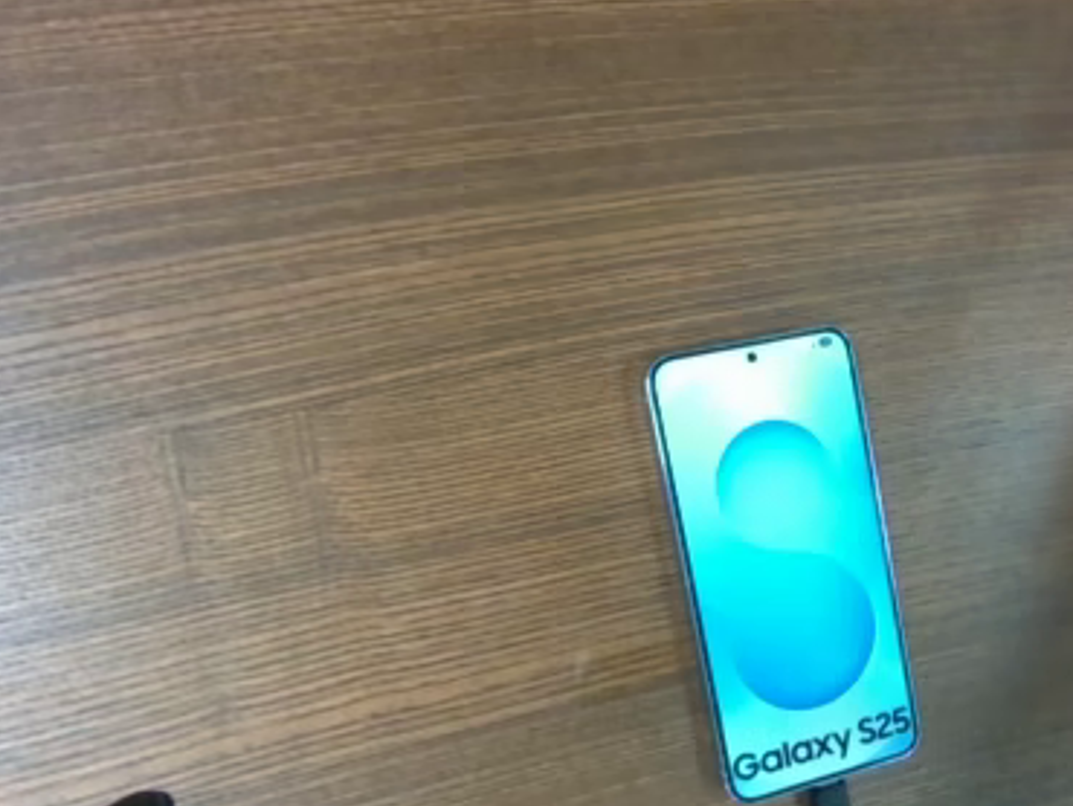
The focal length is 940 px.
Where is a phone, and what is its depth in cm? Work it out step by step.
Location: (755, 401)
Endpoints: (745, 344), (829, 779)
Span in pixels = sqrt((829 - 745)^2 + (779 - 344)^2) = 443 px
True span ≈ 14.5 cm
Depth = focal length * true span / span in pixels = 940 * 14.5 / 443 = 30.8 cm
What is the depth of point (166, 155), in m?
0.263
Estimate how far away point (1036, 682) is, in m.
0.341
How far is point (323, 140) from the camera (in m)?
0.274
